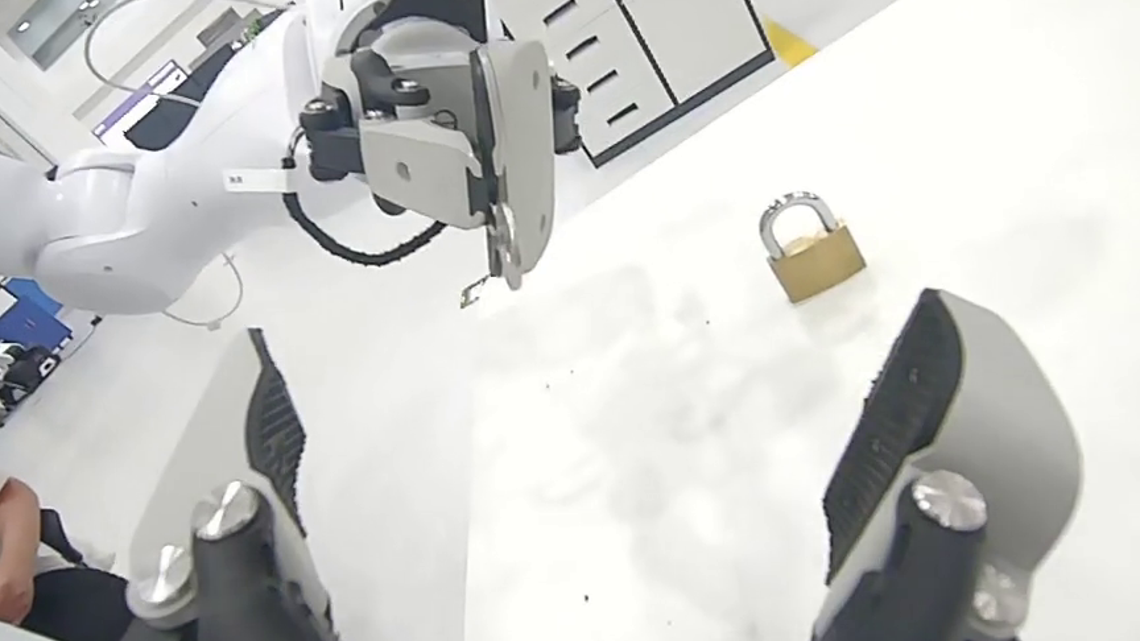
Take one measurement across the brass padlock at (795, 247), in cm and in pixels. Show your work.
Physical span: about 4.1 cm
Edges: (769, 261), (842, 224)
Span in pixels = sqrt((842 - 769)^2 + (261 - 224)^2) = 82 px
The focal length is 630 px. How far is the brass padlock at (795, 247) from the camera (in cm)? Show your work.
Depth = focal length * physical span / span in pixels = 630 * 4.1 / 82 = 31.5 cm
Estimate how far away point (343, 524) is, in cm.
176.7
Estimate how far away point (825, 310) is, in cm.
33.8
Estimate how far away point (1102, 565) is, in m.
0.193
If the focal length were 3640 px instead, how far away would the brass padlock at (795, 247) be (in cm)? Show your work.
Depth = focal length * physical span / span in pixels = 3640 * 4.1 / 82 = 182.0 cm
